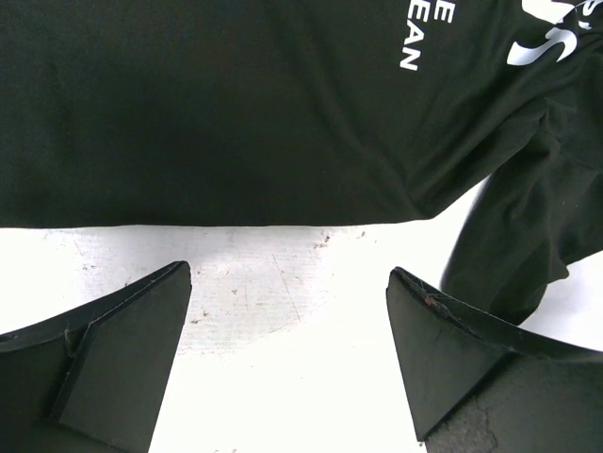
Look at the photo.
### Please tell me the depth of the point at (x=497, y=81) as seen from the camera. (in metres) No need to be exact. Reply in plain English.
The camera sees the point at (x=497, y=81) at a depth of 0.22 metres.

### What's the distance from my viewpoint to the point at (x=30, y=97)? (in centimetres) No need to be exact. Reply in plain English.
The camera is separated from the point at (x=30, y=97) by 14 centimetres.

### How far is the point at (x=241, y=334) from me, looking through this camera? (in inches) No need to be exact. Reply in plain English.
The distance from the camera to the point at (x=241, y=334) is 8 inches.

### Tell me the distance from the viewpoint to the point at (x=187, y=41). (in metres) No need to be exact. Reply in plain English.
The camera sees the point at (x=187, y=41) at a depth of 0.15 metres.

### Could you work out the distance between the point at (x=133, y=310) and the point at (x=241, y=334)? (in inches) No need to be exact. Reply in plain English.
Taking depth into account, the point at (x=133, y=310) and the point at (x=241, y=334) are 5 inches apart.

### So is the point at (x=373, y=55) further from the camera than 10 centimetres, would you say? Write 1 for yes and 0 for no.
1

